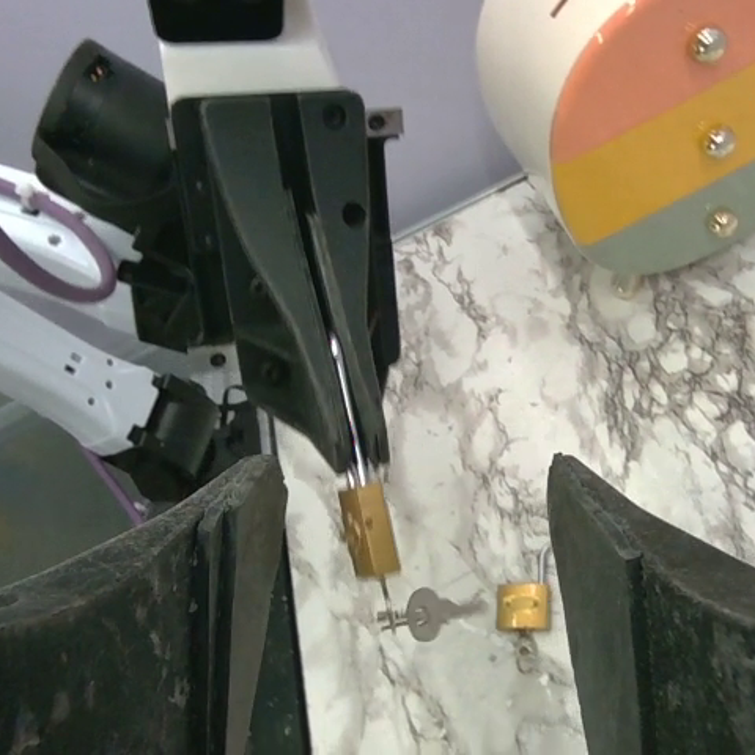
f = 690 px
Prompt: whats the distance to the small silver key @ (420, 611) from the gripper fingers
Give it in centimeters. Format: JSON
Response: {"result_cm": 39.4}

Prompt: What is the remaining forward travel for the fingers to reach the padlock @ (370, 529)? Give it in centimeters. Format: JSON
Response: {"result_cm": 0.7}

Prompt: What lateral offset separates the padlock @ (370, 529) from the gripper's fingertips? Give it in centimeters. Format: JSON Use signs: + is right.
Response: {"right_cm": -1.3}

